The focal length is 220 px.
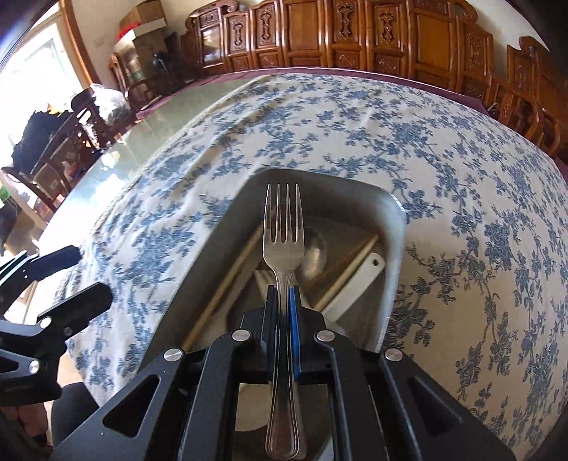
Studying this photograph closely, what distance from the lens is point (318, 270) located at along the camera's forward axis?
0.159 meters

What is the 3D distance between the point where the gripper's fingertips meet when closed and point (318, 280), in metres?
0.037

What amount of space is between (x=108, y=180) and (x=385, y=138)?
0.538 metres

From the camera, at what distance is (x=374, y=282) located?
0.517ft

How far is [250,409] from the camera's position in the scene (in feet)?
0.338

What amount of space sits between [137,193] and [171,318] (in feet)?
0.854

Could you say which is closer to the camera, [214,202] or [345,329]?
[345,329]

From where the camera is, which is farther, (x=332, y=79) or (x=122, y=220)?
(x=332, y=79)

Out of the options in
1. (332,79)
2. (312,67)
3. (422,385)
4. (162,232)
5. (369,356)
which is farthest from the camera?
(312,67)

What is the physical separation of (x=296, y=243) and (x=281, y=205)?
3.3cm

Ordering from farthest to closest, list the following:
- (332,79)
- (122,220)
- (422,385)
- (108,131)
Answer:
(108,131), (332,79), (122,220), (422,385)

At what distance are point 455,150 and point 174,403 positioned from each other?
39.7cm

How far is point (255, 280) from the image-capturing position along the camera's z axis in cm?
17.3

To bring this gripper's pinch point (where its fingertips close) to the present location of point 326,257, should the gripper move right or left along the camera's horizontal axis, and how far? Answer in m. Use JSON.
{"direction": "right", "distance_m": 0.032}

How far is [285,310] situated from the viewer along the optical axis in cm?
11.2

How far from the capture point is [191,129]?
0.376 meters

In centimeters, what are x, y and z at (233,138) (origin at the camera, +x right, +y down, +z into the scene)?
(-7.8, -16.0, 31.5)

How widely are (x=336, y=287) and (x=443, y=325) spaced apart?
0.097 metres

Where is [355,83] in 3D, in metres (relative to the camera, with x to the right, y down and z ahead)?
(0.178, -0.382, 0.412)

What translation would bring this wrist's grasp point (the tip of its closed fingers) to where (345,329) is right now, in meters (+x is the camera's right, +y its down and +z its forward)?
(0.044, 0.028, 0.014)

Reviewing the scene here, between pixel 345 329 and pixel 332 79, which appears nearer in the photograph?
pixel 345 329

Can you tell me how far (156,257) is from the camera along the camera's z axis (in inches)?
8.27

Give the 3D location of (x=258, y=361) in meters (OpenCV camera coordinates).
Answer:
(-0.009, 0.044, 0.069)

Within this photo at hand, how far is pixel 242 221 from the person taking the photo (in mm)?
171

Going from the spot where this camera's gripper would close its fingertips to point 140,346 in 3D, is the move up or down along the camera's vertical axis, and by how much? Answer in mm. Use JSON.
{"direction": "down", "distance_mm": 64}

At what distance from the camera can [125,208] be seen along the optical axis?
10.80 inches

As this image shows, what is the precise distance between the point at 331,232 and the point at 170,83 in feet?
5.814
